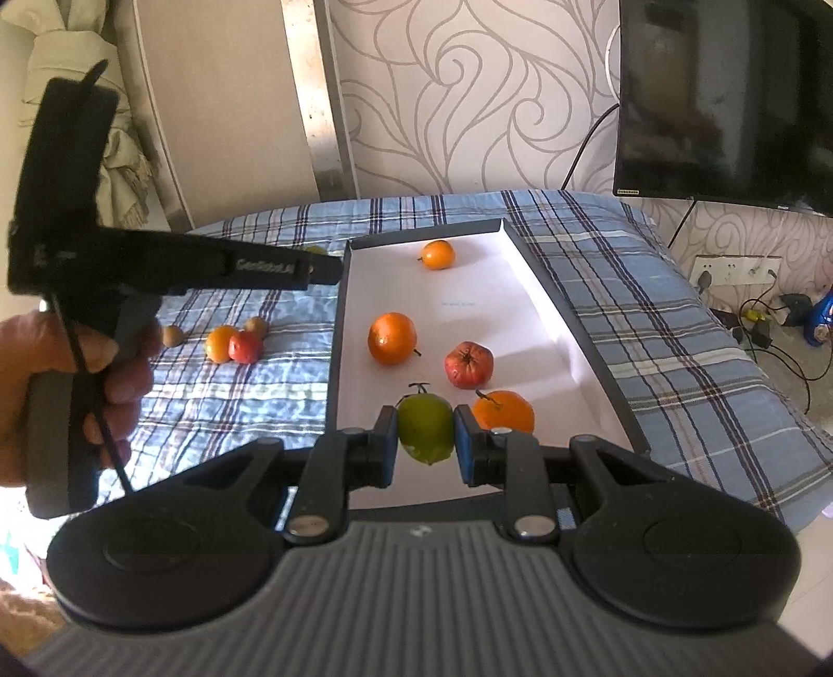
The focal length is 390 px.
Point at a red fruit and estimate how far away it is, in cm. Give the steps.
Position in the image: (469, 365)
Edge pixels: (444, 365), (493, 365)
Size in the image = 493 - 444 = 49 px
Physical size ~ 3.2 cm
Distance from the camera = focal length * physical size / size in the image = 390 * 3.2 / 49 = 25.5 cm
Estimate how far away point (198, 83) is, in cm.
48.6
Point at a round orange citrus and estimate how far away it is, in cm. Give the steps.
Position in the image: (438, 254)
Edge pixels: (421, 254), (455, 254)
Size in the image = 455 - 421 = 34 px
Physical size ~ 3.5 cm
Distance from the camera = focal length * physical size / size in the image = 390 * 3.5 / 34 = 40.1 cm
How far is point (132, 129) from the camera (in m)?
0.494
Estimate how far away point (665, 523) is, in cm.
4.9
